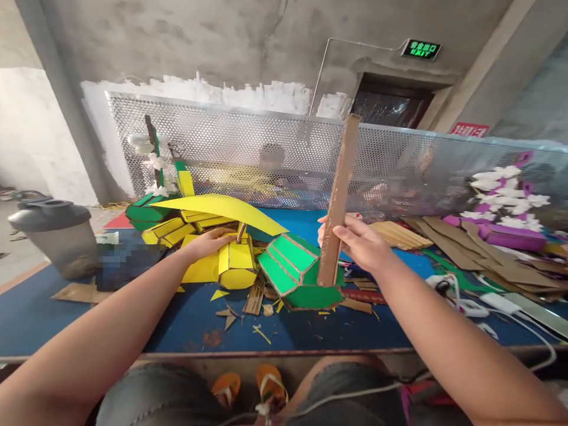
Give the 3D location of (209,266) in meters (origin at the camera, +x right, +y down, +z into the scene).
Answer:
(-0.178, 0.170, 0.430)

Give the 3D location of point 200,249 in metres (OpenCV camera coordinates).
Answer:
(-0.182, 0.105, 0.389)

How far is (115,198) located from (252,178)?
275.9 centimetres

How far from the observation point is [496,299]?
482mm

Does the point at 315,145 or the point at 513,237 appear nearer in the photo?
the point at 315,145

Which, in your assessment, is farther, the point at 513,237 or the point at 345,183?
the point at 513,237

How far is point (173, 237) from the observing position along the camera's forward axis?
0.495 metres

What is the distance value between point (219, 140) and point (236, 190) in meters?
0.242

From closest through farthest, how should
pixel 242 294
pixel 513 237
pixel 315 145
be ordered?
pixel 242 294
pixel 315 145
pixel 513 237

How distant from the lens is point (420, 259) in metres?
0.626

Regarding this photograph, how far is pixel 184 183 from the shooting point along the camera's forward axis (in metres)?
0.608

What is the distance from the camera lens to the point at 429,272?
55.3 cm

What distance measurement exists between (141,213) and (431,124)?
2918mm

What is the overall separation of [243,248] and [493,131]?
3112mm

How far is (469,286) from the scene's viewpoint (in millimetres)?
533

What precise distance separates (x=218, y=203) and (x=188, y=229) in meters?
0.141

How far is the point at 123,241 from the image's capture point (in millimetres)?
513

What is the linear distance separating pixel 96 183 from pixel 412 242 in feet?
10.382

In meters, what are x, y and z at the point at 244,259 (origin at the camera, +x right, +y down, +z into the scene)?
(-0.085, 0.131, 0.391)

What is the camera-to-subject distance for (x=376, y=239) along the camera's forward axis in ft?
0.956

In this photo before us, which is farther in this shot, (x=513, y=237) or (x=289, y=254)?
(x=513, y=237)

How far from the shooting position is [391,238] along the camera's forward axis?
696mm

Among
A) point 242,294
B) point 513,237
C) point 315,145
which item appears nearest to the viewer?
point 242,294
